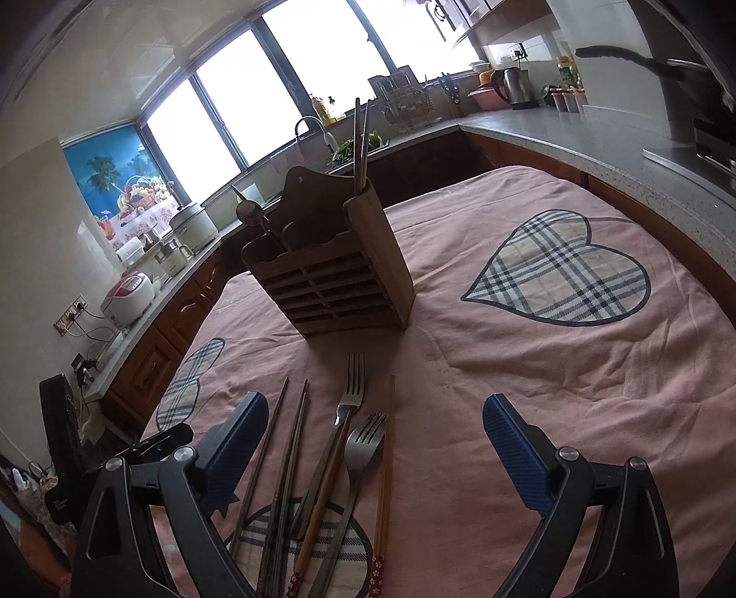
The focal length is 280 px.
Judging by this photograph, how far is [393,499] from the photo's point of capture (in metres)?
0.159

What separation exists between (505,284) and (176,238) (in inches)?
73.03

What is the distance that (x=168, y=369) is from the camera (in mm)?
952

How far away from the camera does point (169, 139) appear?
1609mm

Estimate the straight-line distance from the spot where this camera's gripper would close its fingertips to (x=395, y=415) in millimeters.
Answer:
96

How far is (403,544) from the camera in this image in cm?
13.3

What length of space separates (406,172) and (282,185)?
99.1cm

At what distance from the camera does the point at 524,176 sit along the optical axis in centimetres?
42.5

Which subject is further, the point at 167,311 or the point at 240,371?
the point at 167,311

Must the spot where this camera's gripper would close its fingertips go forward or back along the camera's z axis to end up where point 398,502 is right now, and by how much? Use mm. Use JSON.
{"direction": "forward", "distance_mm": 27}

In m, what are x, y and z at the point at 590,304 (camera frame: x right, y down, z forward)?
(0.185, -0.009, 0.191)

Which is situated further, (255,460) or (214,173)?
(214,173)

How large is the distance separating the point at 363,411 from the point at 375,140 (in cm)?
147.5

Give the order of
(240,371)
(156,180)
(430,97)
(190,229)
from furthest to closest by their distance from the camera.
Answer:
(156,180) > (190,229) > (430,97) > (240,371)

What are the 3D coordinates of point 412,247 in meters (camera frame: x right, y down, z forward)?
(0.057, -0.100, 0.406)

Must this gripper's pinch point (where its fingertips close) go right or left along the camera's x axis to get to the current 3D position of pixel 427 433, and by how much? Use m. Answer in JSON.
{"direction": "right", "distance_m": 0.037}

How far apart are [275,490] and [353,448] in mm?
87

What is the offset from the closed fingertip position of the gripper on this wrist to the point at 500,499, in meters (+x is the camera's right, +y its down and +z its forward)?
(0.074, 0.072, 0.000)

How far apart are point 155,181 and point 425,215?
2.475m

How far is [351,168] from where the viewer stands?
119.5 centimetres

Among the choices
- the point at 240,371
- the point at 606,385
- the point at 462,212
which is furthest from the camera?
the point at 462,212

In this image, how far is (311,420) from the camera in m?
0.245

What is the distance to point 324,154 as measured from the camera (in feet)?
5.257

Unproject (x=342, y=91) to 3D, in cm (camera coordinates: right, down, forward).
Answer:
(-21.5, -153.8, 148.9)

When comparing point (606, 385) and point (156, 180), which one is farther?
point (156, 180)

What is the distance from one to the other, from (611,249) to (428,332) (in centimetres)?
22.5

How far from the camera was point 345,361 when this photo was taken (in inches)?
11.26
